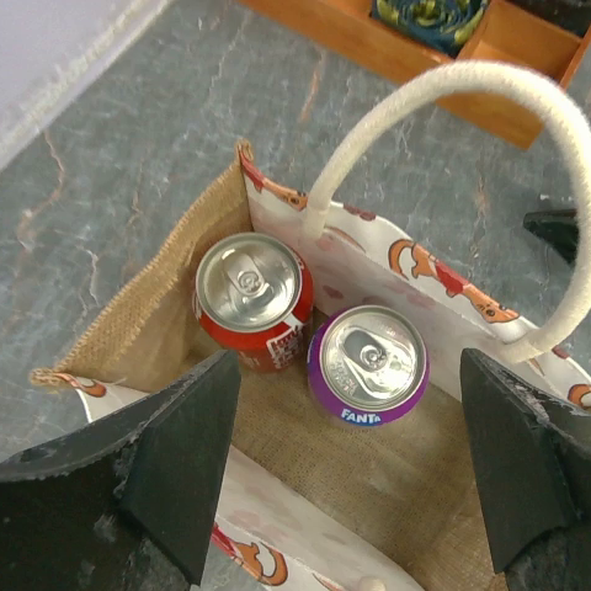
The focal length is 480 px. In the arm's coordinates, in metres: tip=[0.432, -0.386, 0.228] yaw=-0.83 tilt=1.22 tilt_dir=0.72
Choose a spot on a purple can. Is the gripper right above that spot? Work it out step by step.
Purple can: at (367, 353)
Going straight down, the gripper lands at: (339, 396)
Offset right in the image: about 0.014 m
Offset up in the image: about 0.021 m
Image right, in the arm's axes = (cos(yaw), sin(yaw)) = (cos(-0.83), sin(-0.83)) = (0.675, -0.738)
Image up, in the arm's axes = (-sin(yaw), cos(yaw)) = (0.738, 0.675)
Move = offset right * image right + offset up * image up = 0.014 * (0.675, -0.738) + 0.021 * (0.738, 0.675) = (0.025, 0.004) m
Target = tip + move = (0.432, -0.386) + (0.025, 0.004) = (0.457, -0.382) m
Distance to move = sqrt(0.025^2 + 0.004^2) = 0.025 m
Lined up (within 0.02 m)? 0.025 >= 0.02, so no
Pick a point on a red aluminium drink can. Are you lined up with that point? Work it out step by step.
Red aluminium drink can: at (255, 286)
Going straight down, the gripper lands at: (339, 396)
Offset right in the image: about -0.043 m
Offset up in the image: about 0.055 m
Image right, in the arm's axes = (cos(yaw), sin(yaw)) = (cos(-0.83), sin(-0.83)) = (0.675, -0.738)
Image up, in the arm's axes = (-sin(yaw), cos(yaw)) = (0.738, 0.675)
Move = offset right * image right + offset up * image up = -0.043 * (0.675, -0.738) + 0.055 * (0.738, 0.675) = (0.012, 0.069) m
Target = tip + move = (0.432, -0.386) + (0.012, 0.069) = (0.444, -0.317) m
Distance to move = sqrt(0.012^2 + 0.069^2) = 0.070 m
Lined up (within 0.02 m)? 0.070 >= 0.02, so no
